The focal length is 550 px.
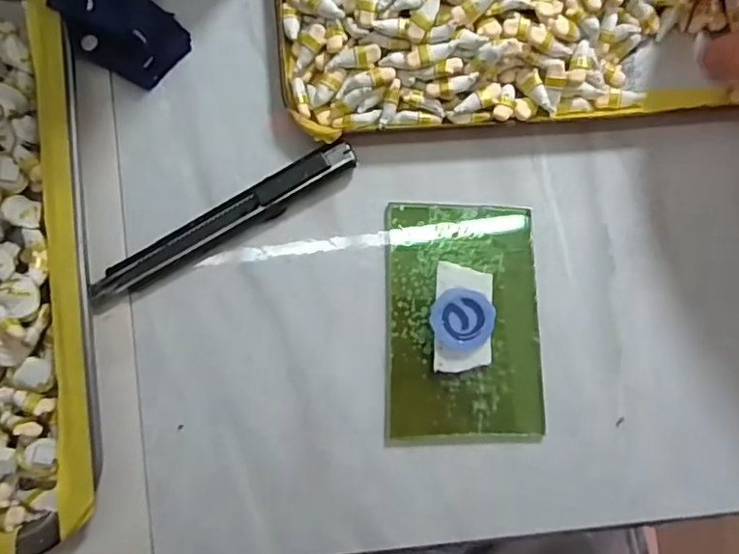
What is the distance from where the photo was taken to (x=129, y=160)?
26.3 cm

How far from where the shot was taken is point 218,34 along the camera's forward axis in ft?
0.865

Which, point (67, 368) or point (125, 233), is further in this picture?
point (125, 233)

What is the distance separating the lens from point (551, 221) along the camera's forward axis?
9.84 inches

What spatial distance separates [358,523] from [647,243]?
0.591 ft

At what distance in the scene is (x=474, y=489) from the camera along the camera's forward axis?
0.244 m

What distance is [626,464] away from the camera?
0.241 meters

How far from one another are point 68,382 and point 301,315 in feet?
0.334

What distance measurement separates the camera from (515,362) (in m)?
0.244

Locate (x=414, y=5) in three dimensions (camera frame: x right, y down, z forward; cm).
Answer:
(1.9, -11.4, 23.2)

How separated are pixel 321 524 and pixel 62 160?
0.641 ft

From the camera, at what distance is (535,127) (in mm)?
250

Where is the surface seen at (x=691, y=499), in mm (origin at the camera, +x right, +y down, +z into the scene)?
(138, 96, 235)

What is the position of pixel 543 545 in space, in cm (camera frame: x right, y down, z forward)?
(12.4, 19.1, 39.1)

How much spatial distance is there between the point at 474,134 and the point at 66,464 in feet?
0.745

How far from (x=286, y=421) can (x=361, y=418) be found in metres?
0.035

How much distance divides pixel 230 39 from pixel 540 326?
19.7 centimetres

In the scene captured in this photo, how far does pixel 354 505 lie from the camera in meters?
0.245

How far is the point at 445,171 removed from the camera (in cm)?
25.5
